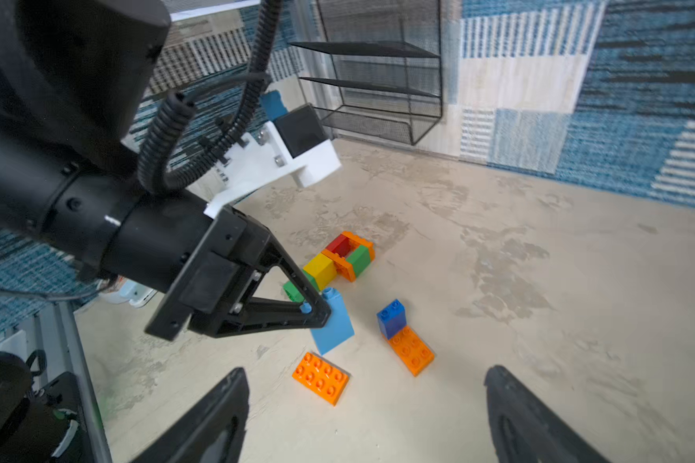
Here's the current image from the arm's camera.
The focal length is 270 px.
Q: Measured only along the gripper's pointing direction, how far away from the fingertips is the blue brick at column 391, row 318? Reply in plain English.
A: Approximately 17.9 centimeters.
Q: Estimate how far the blue brick at column 391, row 318 sits to the left or right of the gripper tips. Reply in plain English.
A: 2.6 centimeters right, roughly.
Q: The orange plate at column 315, row 373, left of the hand or right of it? Reply in plain English.
A: Going by the photo, left.
Q: how much further does the gripper need to advance to be level with the orange plate at column 315, row 373
Reply in plain English.
A: Around 15.7 centimeters forward.
